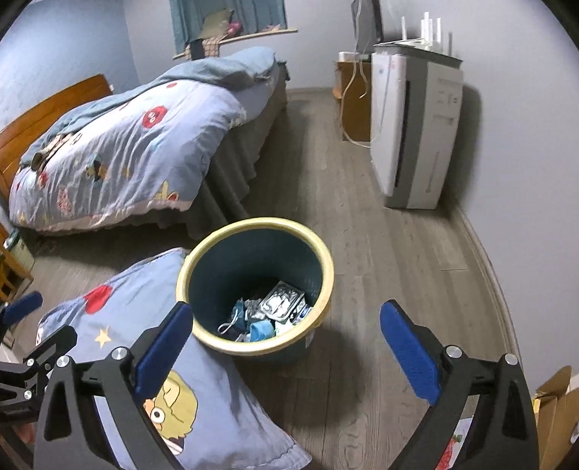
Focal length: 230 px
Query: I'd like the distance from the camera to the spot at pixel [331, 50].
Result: 2.080 meters
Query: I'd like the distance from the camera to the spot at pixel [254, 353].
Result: 0.272 meters
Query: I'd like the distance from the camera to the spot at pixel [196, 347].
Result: 0.303 meters
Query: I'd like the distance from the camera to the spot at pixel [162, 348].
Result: 0.074 meters
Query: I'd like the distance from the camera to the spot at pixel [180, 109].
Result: 0.449 meters
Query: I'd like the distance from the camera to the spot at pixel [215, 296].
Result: 0.456 meters
